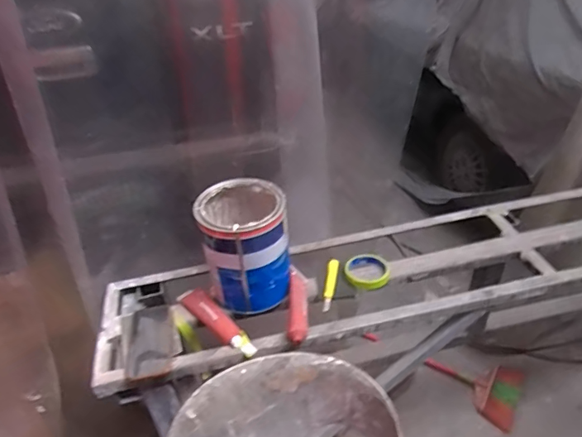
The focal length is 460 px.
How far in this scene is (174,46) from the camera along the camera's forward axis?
3.075ft

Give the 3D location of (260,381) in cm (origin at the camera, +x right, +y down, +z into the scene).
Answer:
(-5.2, 27.9, 79.6)

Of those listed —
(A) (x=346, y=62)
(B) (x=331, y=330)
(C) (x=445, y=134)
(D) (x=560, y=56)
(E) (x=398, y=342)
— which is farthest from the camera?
(C) (x=445, y=134)

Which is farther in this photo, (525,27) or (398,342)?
(525,27)

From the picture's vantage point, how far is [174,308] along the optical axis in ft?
3.093

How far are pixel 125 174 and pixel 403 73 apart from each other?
121.2cm

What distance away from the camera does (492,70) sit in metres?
2.047

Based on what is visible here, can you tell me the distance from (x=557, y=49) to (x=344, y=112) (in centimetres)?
122.1

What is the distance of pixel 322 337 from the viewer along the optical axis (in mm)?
862

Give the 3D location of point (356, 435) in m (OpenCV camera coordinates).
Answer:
(0.221, 0.728, 1.558)

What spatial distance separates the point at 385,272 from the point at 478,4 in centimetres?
189.7

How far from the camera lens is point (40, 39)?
1.546 meters

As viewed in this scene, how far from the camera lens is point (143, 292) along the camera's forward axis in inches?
40.39

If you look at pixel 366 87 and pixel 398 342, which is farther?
pixel 398 342

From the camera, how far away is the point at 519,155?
1.931 metres

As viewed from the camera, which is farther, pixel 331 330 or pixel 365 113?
pixel 365 113

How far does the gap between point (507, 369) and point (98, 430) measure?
143.1 centimetres

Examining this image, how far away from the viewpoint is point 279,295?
0.930 metres

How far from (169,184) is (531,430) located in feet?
5.237

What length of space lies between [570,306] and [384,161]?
2.878 ft

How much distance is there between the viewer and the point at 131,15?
897 mm

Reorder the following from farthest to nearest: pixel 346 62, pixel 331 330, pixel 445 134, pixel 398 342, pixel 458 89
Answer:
pixel 445 134
pixel 458 89
pixel 398 342
pixel 346 62
pixel 331 330

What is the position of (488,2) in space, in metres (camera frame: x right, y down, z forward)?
(0.926, -1.007, 2.172)
